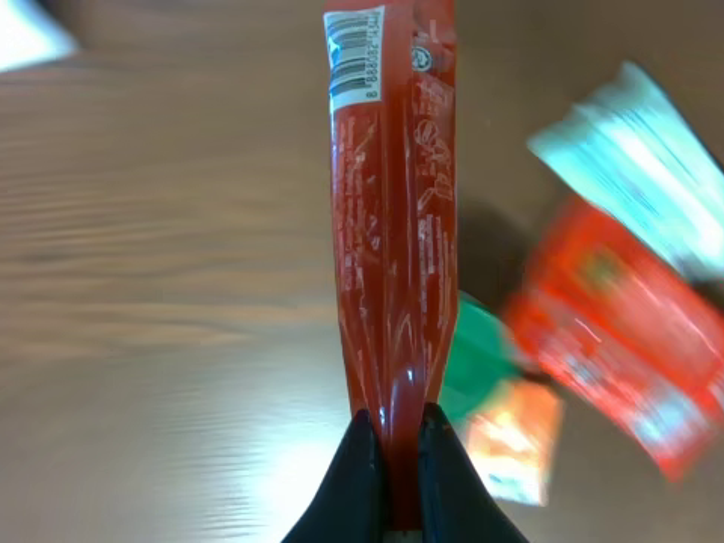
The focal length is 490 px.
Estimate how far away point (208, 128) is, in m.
0.34
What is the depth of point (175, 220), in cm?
34.7
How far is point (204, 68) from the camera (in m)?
0.34
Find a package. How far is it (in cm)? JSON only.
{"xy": [616, 326], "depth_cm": 30.4}
